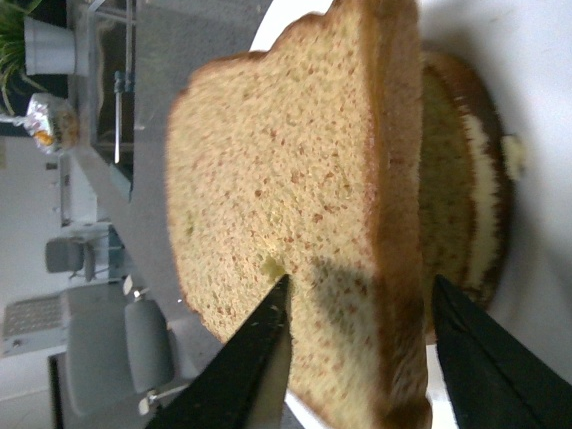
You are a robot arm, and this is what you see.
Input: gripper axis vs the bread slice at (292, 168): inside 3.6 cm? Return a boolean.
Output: true
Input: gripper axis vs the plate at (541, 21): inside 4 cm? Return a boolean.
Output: false
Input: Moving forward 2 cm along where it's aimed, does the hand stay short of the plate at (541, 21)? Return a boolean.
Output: true
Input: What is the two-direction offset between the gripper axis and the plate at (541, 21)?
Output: right: 5.0 cm / up: 5.8 cm
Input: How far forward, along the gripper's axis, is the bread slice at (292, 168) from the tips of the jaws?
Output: 2.7 cm
